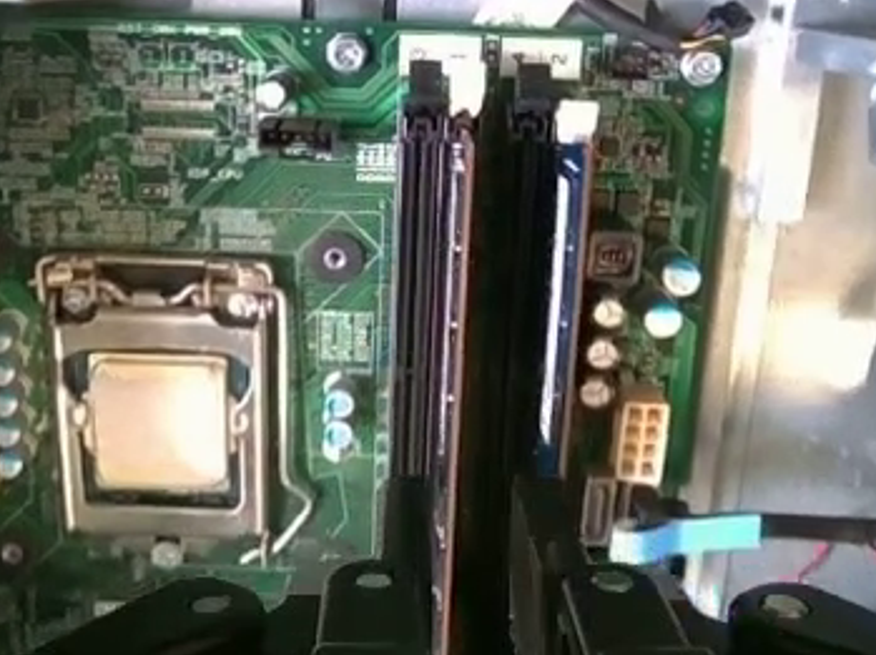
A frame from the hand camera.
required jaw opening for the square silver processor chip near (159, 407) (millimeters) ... 31
